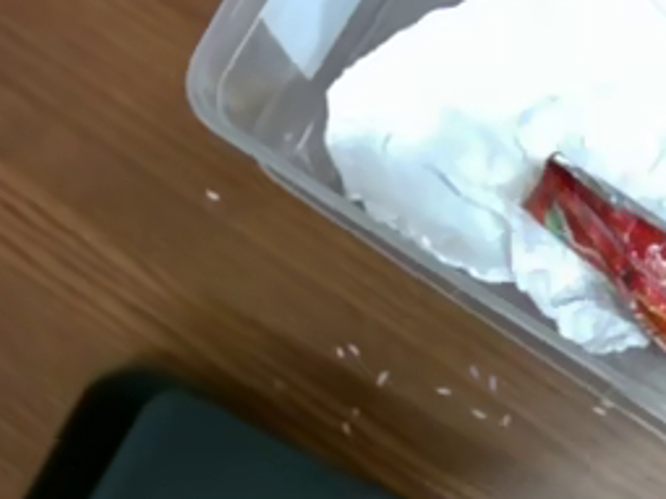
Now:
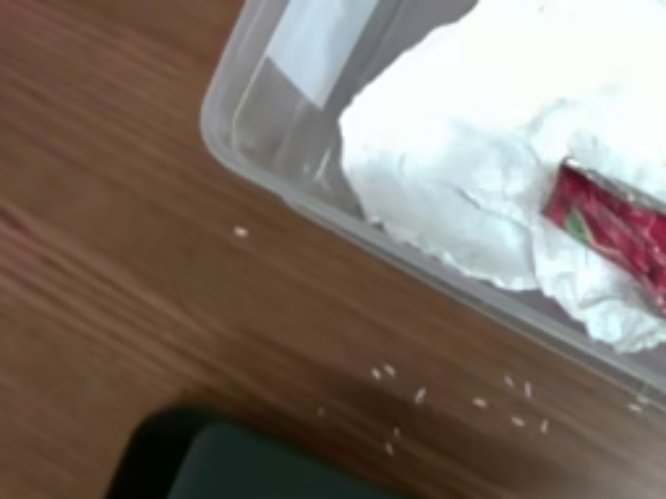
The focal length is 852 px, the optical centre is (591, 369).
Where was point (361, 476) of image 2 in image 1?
[316, 455]
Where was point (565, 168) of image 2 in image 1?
[552, 164]
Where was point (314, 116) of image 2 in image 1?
[302, 85]
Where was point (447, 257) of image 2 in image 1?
[425, 241]
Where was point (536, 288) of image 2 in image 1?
[511, 281]
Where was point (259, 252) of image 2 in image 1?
[230, 218]
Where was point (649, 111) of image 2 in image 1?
[639, 116]
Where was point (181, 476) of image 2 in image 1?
[129, 439]
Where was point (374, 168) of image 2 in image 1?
[358, 145]
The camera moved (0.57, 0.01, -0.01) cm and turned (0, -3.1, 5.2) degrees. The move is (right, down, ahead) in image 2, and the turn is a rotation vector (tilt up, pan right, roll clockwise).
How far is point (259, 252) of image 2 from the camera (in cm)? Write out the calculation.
Same point in image 1: (230, 218)
Lens distortion: small
Corrected for the turn = (230, 218) rotated by (0, 3.1, -5.2) degrees = (271, 252)
Shift in x = 271 - 259 = 12 px
Pixels from centre = 271 - 591 = -320 px
Depth = (focal length · move right - pixels from centre · move ahead) / shift = (852 · 0.57 - (-320) · (-0.01)) / 12 = (485.64 - 3.2) / 12 = 482.44 / 12 = 40.2 cm
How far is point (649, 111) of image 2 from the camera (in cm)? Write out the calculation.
Same point in image 1: (639, 116)
Lens distortion: small
Corrected for the turn = (639, 116) rotated by (0, 3.1, -5.2) degrees = (662, 110)
Shift in x = 662 - 649 = 13 px
Pixels from centre = 662 - 591 = 71 px
Depth = (focal length · move right - pixels from centre · move ahead) / shift = (852 · 0.57 - 71 · (-0.01)) / 13 = (485.64 - (-0.71)) / 13 = 486.35 / 13 = 37.4 cm
